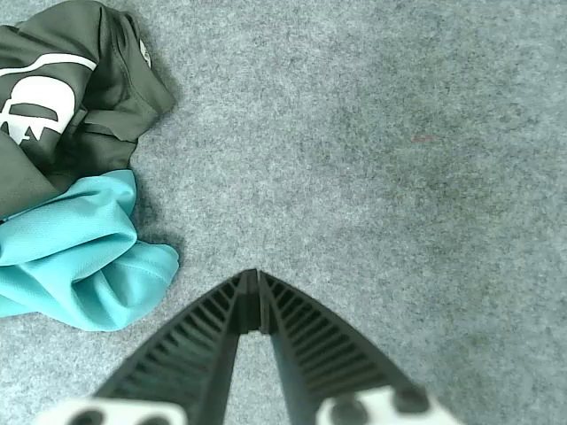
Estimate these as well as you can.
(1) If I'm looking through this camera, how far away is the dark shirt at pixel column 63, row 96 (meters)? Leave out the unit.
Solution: 0.244
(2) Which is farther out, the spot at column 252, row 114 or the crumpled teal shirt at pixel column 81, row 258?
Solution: spot at column 252, row 114
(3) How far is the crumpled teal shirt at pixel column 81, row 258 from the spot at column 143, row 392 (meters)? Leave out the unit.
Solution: 0.181
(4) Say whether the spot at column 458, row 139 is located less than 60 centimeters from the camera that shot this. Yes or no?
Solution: Yes.
